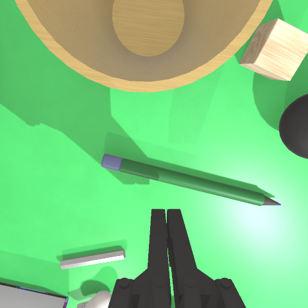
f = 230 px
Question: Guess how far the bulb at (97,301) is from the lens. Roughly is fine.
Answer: 21 centimeters.

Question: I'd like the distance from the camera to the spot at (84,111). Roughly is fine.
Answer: 16 centimeters.

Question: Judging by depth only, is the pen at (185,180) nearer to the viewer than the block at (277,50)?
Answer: No.

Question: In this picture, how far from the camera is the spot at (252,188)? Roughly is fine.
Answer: 19 centimeters.

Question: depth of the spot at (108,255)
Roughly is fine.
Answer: 20 centimeters.

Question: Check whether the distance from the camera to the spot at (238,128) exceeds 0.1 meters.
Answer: Yes.

